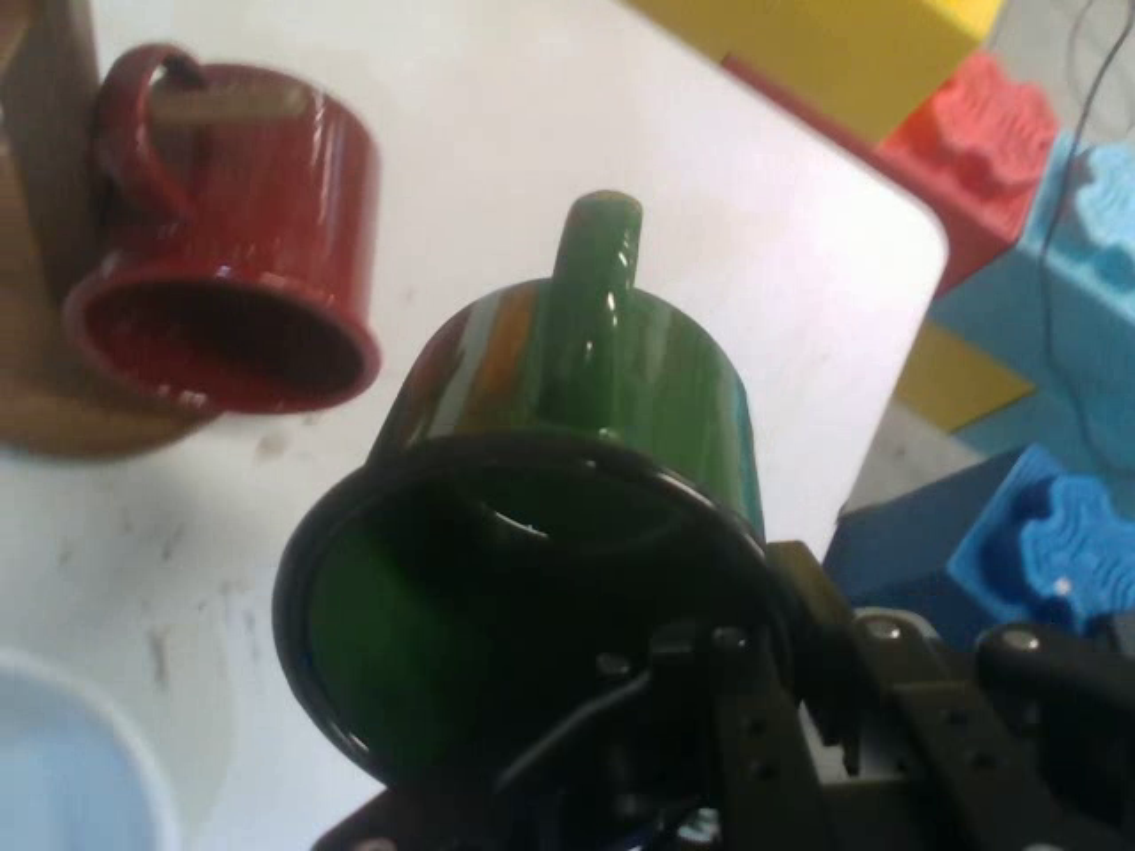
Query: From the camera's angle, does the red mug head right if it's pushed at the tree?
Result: No.
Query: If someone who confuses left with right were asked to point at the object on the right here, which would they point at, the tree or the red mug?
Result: The tree.
